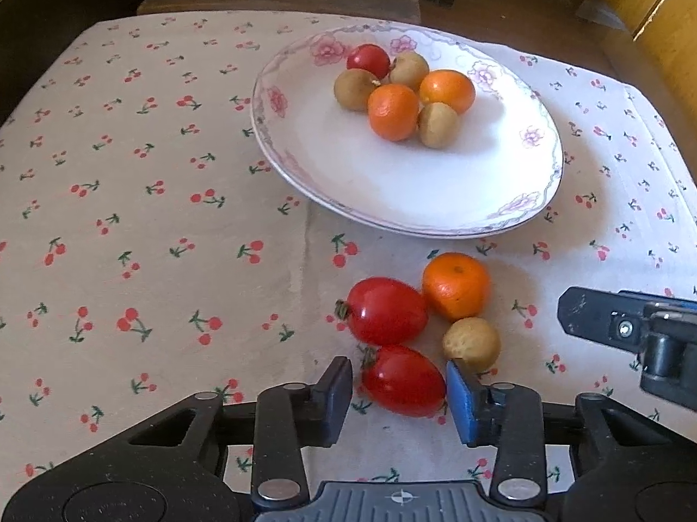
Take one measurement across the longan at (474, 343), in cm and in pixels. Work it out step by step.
True size ≈ 2.6 cm
Opposite edges: (449, 327), (497, 359)
Size in pixels = √((497 − 449)² + (359 − 327)²) = 58 px
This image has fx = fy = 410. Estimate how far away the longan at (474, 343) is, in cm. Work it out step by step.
Depth = focal length × true size / size in pixels = 410 × 2.6 / 58 = 18.4 cm
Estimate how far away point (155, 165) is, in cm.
20.1
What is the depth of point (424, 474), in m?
0.166
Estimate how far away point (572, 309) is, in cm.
15.0
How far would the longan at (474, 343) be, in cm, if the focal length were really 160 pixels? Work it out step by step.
Depth = focal length × true size / size in pixels = 160 × 2.6 / 58 = 7.2 cm
